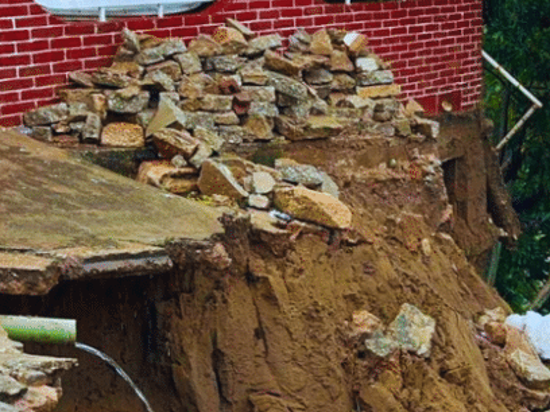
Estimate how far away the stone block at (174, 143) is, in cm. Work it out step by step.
Opposite edges: (150, 141), (200, 144)
Real span ≈ 26.7 cm
Apparent span = √((200 - 150)² + (144 - 141)²) = 50 px
Focal length ≈ 1410 px
Distance from the camera = focal length · real span / apparent span = 1410 · 26.7 / 50 = 752.9 cm
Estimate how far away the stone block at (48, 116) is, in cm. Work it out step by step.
Opposite edges: (22, 120), (69, 110)
Real span ≈ 25.5 cm
Apparent span = √((69 - 22)² + (120 - 110)²) = 48 px
Distance from the camera = focal length · real span / apparent span = 1410 · 25.5 / 48 = 749.1 cm
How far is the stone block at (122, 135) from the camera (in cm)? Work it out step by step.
Opposite edges: (100, 134), (145, 138)
Real span ≈ 24.5 cm
Apparent span = √((145 - 100)² + (138 - 134)²) = 45 px
Distance from the camera = focal length · real span / apparent span = 1410 · 24.5 / 45 = 767.7 cm
